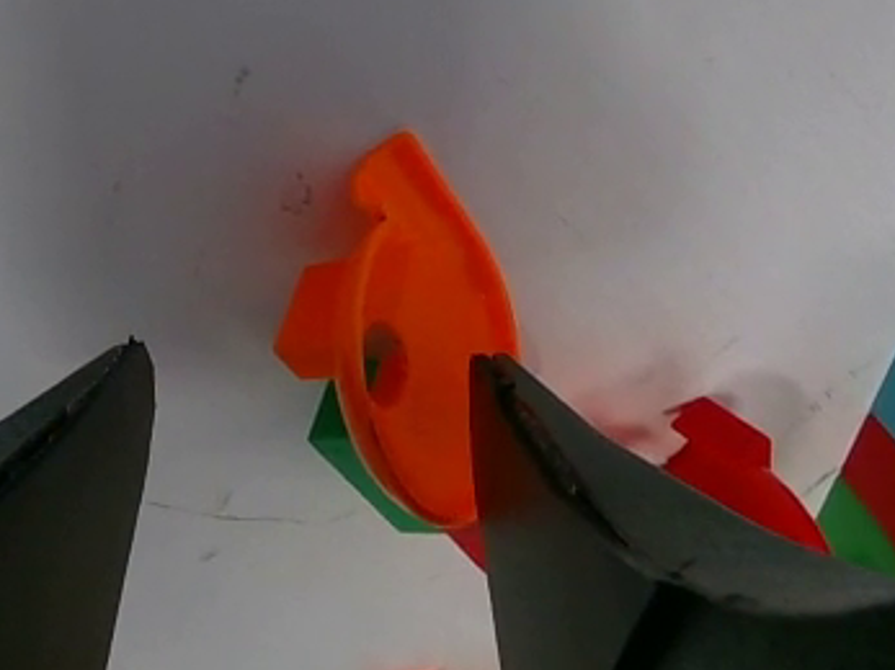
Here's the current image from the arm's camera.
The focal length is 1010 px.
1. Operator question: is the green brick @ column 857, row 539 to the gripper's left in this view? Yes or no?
no
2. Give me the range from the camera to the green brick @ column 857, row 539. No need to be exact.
22 centimeters
